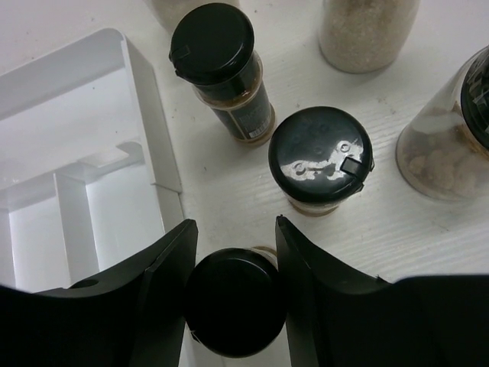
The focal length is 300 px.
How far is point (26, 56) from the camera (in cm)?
30.0
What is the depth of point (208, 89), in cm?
14.6
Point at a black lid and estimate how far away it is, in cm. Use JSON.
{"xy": [319, 151], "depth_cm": 11.8}
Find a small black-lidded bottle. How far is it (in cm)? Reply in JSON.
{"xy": [212, 55], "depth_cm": 13.6}
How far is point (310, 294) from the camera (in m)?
0.072
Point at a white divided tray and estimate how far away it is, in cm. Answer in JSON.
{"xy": [85, 199], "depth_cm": 24.9}
